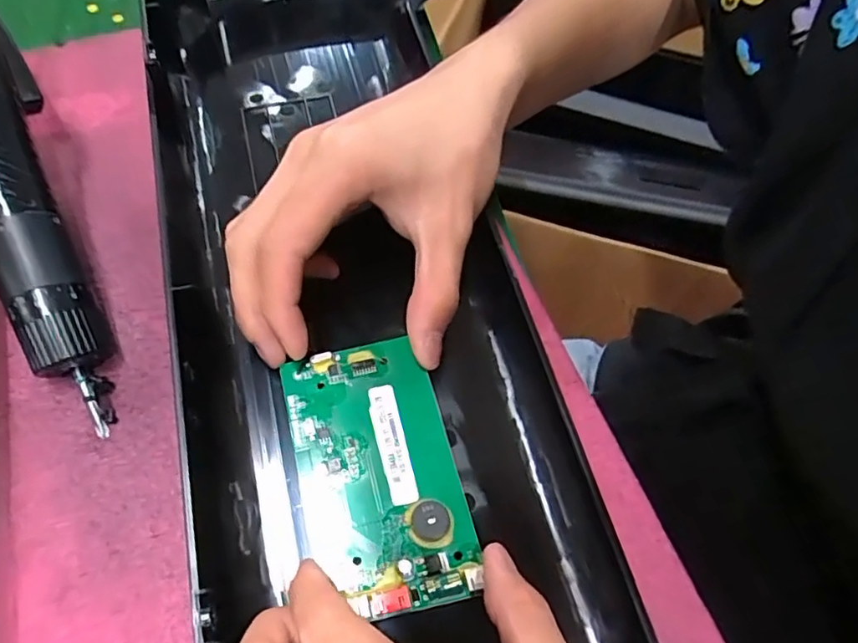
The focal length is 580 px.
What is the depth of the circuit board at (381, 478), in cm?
22.4
